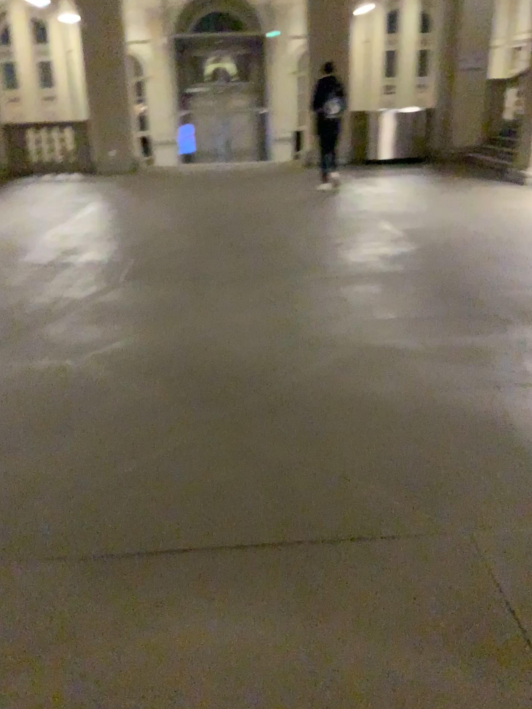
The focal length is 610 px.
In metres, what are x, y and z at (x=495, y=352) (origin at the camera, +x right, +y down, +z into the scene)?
(1.24, -0.01, 3.30)

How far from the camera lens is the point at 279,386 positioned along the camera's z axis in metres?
2.97

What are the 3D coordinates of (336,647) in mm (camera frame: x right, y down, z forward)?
(179, 746, 1564)

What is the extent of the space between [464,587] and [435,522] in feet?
0.95

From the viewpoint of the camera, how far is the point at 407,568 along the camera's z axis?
5.97ft

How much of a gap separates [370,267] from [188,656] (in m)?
3.85

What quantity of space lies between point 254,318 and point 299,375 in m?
0.91

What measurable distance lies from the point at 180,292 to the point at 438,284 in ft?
6.22

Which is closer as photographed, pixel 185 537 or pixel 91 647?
pixel 91 647

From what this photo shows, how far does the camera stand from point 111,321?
3.92m

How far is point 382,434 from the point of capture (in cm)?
253

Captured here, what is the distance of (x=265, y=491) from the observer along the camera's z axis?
2.19m

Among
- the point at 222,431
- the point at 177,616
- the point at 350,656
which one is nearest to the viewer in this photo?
the point at 350,656

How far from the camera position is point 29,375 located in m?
3.19

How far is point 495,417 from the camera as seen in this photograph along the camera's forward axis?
265 centimetres

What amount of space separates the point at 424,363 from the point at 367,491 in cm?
118

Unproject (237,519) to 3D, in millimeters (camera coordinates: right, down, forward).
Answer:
(-97, 553, 2048)

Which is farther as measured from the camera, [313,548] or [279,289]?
[279,289]

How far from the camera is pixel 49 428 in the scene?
8.68 ft

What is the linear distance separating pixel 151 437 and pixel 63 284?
264 centimetres

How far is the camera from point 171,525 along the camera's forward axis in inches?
79.7

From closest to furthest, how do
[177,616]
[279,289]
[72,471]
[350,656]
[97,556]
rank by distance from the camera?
[350,656], [177,616], [97,556], [72,471], [279,289]

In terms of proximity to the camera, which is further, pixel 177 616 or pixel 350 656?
pixel 177 616
